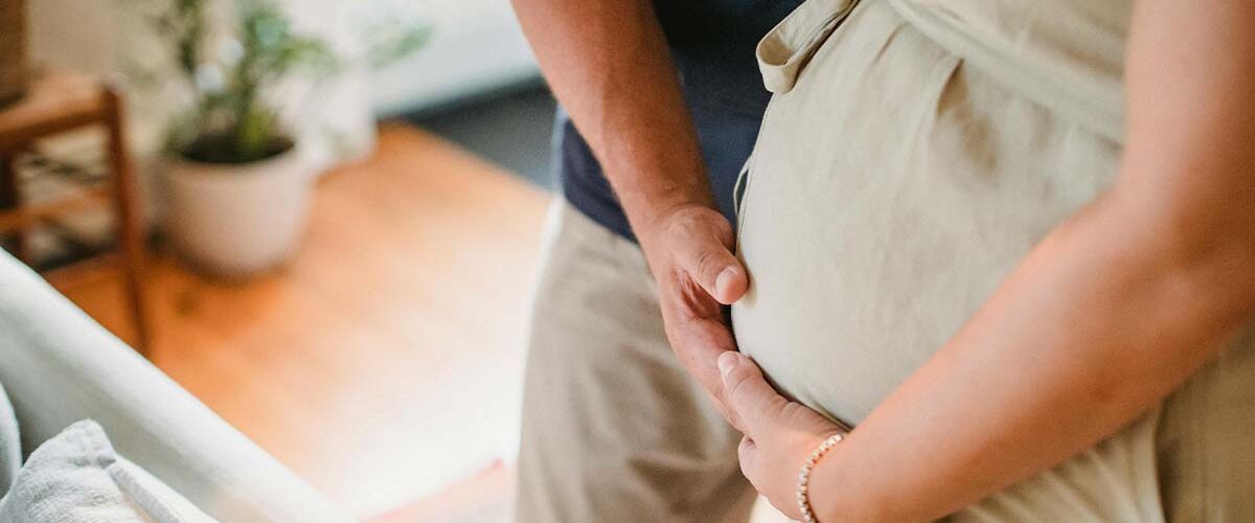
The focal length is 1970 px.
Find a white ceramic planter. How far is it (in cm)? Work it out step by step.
Pixel: (237, 212)
Edges: (165, 225), (309, 199)
Size in the image = sqrt((309 - 165)^2 + (225 - 199)^2) = 146 px
Real size ≈ 25.6 cm
Distance from the camera = focal length * real size / size in the image = 1970 * 25.6 / 146 = 345.4 cm
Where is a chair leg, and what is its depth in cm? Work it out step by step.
Pixel: (128, 220)
Edges: (111, 89), (145, 355)
Size in the image = sqrt((145 - 111)^2 + (355 - 89)^2) = 268 px
Real size ≈ 42.5 cm
Distance from the camera = focal length * real size / size in the image = 1970 * 42.5 / 268 = 312.4 cm
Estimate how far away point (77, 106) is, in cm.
297.4
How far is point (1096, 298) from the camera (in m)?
1.403
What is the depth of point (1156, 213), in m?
1.376
